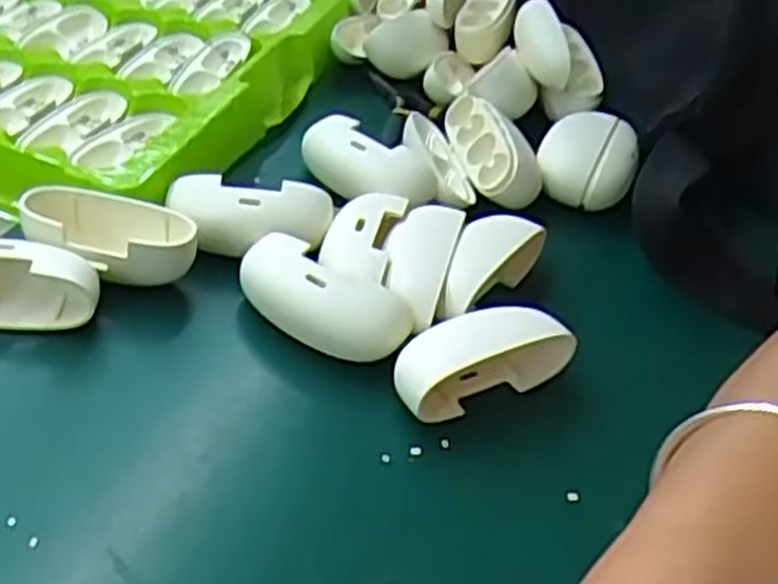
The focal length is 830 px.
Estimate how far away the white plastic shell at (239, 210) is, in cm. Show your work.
Endpoints: (165, 205), (331, 221)
Real size ≈ 6.9 cm
Apparent size = √((331 - 165)² + (221 - 205)²) = 167 px
Distance from the camera = focal length · real size / apparent size = 830 · 6.9 / 167 = 34.3 cm
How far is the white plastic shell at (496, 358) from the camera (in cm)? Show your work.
Endpoints: (396, 392), (567, 327)
Real size ≈ 6.7 cm
Apparent size = √((567 - 396)² + (392 - 327)²) = 183 px
Distance from the camera = focal length · real size / apparent size = 830 · 6.7 / 183 = 30.4 cm
